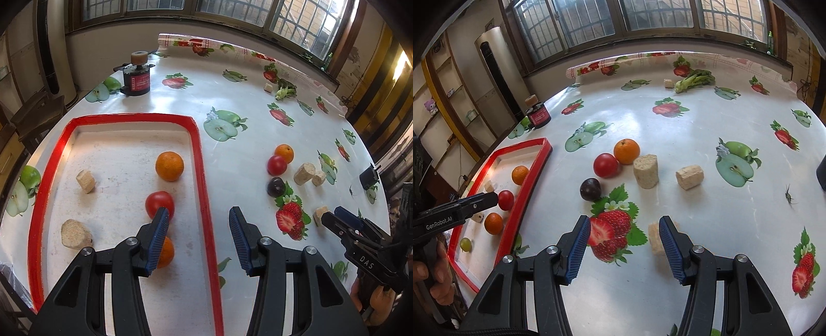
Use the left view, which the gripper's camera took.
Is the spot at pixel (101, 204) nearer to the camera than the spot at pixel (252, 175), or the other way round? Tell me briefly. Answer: Going with the spot at pixel (101, 204).
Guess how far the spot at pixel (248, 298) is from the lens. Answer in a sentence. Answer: It's 13.1 centimetres away.
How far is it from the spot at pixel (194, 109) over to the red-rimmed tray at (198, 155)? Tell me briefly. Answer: Somewhere around 13.2 centimetres.
